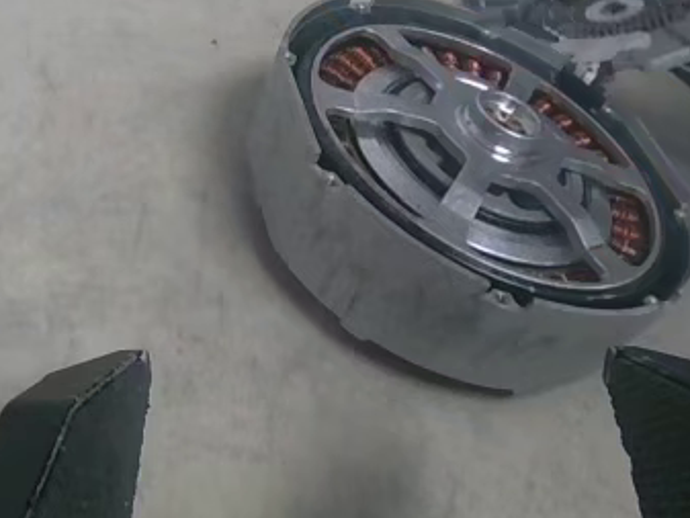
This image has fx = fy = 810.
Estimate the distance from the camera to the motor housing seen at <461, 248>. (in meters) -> 0.136 meters
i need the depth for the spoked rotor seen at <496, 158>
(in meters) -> 0.159 meters
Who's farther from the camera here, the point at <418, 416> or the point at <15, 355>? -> The point at <418, 416>
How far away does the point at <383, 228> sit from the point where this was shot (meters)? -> 0.131 meters
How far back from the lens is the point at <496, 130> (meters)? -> 0.163 meters
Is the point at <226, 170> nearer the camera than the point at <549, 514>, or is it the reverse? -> The point at <549, 514>
